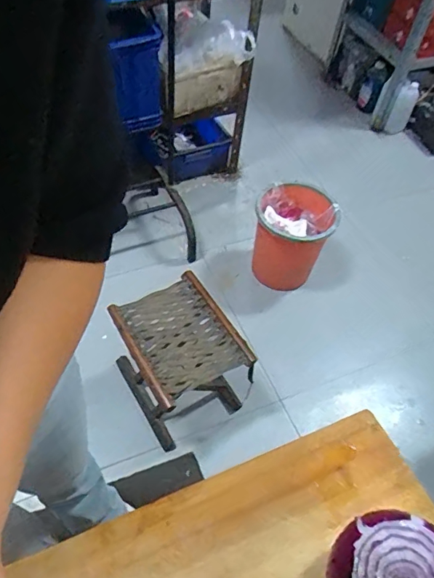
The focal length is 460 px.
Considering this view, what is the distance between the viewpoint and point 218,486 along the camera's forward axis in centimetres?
43.3

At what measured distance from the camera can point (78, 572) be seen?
1.250 ft

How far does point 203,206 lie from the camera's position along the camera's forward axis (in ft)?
6.039

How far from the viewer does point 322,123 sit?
2247 millimetres

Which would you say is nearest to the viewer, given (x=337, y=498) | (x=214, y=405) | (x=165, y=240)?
(x=337, y=498)

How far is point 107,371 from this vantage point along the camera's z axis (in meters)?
1.306

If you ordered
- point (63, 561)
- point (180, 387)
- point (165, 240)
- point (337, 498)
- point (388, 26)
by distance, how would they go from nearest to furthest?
point (63, 561) < point (337, 498) < point (180, 387) < point (165, 240) < point (388, 26)

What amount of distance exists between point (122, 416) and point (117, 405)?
35 mm

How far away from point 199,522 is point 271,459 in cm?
9.2

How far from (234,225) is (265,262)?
0.260 metres

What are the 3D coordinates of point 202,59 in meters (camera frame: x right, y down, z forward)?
(-0.047, -0.721, 1.495)

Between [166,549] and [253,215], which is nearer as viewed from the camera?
[166,549]

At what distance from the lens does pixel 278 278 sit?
1.536m

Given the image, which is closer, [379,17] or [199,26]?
[199,26]

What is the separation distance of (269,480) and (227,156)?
4.907ft

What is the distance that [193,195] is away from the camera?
185.8 centimetres

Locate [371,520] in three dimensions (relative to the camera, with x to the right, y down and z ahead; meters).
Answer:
(0.124, 0.187, 0.368)

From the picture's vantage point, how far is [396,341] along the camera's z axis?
5.154 feet

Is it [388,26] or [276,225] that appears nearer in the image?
[276,225]

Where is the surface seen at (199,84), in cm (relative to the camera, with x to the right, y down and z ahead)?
(-5.8, -66.3, 153.6)

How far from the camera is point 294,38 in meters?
2.490

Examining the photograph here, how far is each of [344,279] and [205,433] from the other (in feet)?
2.767

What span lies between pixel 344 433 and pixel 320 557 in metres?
0.121
